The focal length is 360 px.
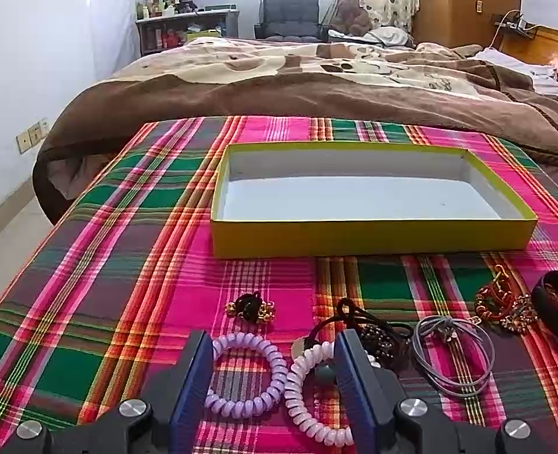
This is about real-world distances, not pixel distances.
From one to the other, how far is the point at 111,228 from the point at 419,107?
2.667ft

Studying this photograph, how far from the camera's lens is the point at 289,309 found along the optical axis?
0.225 metres

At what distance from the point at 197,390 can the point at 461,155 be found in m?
0.395

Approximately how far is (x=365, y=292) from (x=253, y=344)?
8.8 cm

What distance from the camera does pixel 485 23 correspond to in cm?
180.5

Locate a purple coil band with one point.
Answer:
[246,378]

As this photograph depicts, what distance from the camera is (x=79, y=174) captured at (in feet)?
2.981

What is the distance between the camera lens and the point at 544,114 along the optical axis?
896 millimetres

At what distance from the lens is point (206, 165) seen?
1.314 feet

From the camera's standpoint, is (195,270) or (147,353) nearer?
(147,353)

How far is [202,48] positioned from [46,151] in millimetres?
833

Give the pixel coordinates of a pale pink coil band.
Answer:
(310,407)

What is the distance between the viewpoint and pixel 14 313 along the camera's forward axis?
0.205 meters

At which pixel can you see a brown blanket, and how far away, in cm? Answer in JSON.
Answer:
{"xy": [339, 83], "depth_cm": 95.4}

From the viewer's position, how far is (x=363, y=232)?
0.253m

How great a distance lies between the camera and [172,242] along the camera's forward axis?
0.281 meters

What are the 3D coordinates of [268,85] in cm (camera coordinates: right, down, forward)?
(-2.6, -37.1, 89.2)

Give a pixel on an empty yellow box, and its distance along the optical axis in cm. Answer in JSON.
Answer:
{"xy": [371, 236], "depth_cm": 25.6}

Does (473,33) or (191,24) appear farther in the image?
(191,24)

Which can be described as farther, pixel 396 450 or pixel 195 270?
pixel 195 270

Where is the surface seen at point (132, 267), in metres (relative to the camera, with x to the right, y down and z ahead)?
(-0.112, 0.030, 0.256)
